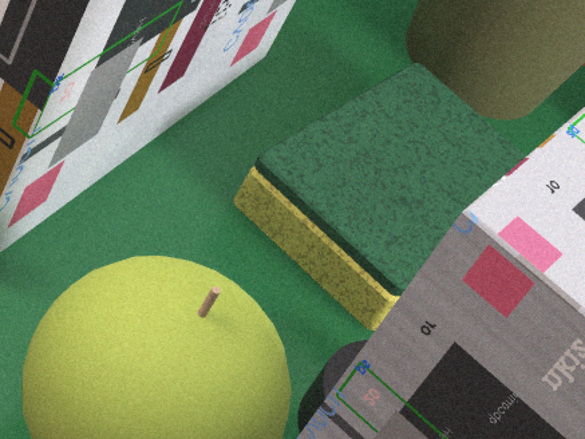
Input: Estimate how far from the lens the cup at (528, 8) is.
A: 33 cm
B: 61 cm
Output: B
Input: Check the photo: how much farther is the sponge at (375, 188) than pixel (570, 198)?
A: 13 cm
B: 42 cm
C: 75 cm
D: 24 cm
Output: D
Input: What's nearer the camera in this picture, pixel (370, 80) or pixel (422, 400)?
A: pixel (370, 80)
B: pixel (422, 400)
Output: B
Input: What's the depth to pixel (277, 423)?
A: 44 cm
B: 23 cm
Output: A
Input: Tell me which of pixel (38, 329) and pixel (538, 35) sits nearer to the lens.
A: pixel (38, 329)
B: pixel (538, 35)
Output: A
Input: Please report the distance between the lens and pixel (236, 264).
A: 26 cm
B: 114 cm
C: 55 cm
D: 237 cm
Output: C
Input: What's the straight distance from the cup at (528, 8) over to the sponge at (375, 188)?
A: 10 cm
B: 19 cm
Output: A
